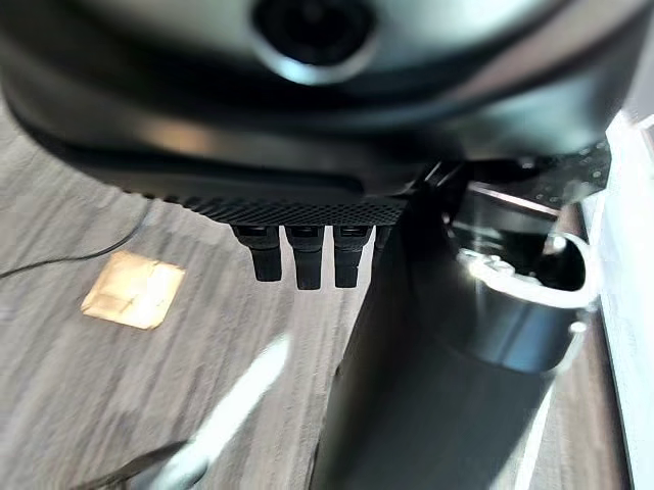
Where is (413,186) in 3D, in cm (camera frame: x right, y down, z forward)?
(1.6, -1.6, 7.0)

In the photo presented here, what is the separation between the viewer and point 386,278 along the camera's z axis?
0.077m

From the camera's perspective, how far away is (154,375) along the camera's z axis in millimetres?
509

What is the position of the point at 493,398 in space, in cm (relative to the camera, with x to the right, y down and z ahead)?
(3.2, 3.0, 6.5)

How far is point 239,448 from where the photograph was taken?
51.1 centimetres

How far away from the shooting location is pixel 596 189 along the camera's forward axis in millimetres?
64

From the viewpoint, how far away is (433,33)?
0.042 meters

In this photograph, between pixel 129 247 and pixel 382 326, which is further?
pixel 129 247

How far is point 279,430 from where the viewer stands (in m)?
0.542

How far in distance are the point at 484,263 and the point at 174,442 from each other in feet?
1.923

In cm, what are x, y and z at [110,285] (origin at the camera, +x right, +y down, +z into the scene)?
(-39.7, 4.9, 53.3)

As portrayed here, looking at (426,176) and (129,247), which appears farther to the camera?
(129,247)

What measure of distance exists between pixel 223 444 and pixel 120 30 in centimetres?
59.6

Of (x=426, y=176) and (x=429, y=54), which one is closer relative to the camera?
(x=429, y=54)

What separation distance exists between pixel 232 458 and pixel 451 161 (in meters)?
0.594

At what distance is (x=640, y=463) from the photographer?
709mm

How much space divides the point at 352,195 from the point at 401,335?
1.34 inches

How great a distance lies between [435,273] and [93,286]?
640 mm

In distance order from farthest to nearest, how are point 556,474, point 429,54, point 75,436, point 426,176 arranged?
point 556,474
point 75,436
point 426,176
point 429,54

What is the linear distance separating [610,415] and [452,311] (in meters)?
1.033

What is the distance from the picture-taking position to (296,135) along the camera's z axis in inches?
2.05

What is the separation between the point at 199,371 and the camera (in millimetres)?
532

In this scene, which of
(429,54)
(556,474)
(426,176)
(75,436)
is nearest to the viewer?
(429,54)
